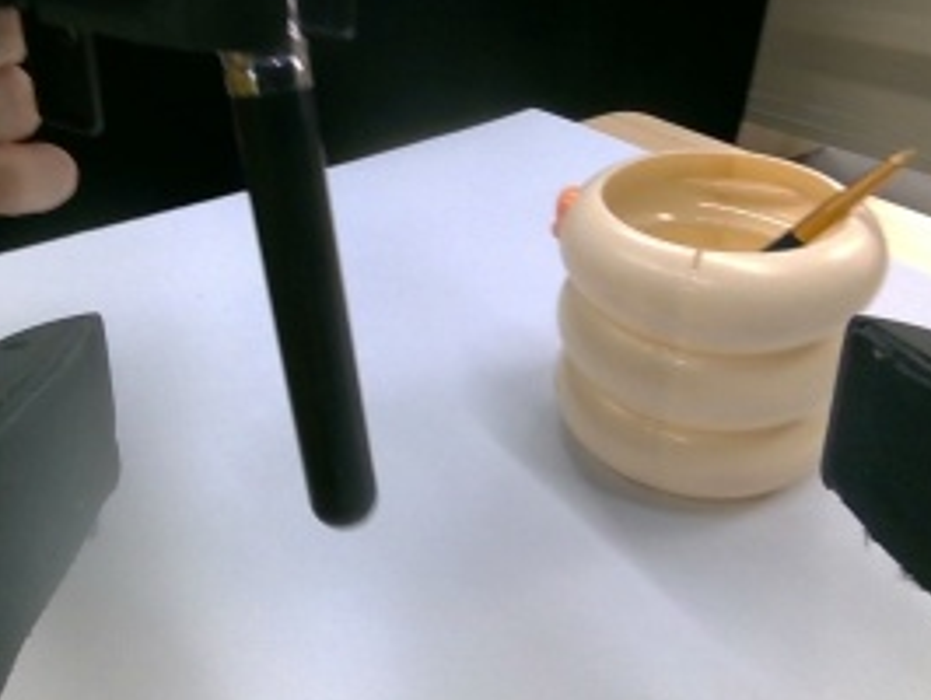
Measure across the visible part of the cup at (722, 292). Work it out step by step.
Real size ≈ 12.6 cm
Opposite edges: (722, 152), (722, 498)
Size in the image = 498 − 152 = 346 px
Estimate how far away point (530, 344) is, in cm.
35.7
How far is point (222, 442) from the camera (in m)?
0.318
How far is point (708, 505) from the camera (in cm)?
26.8
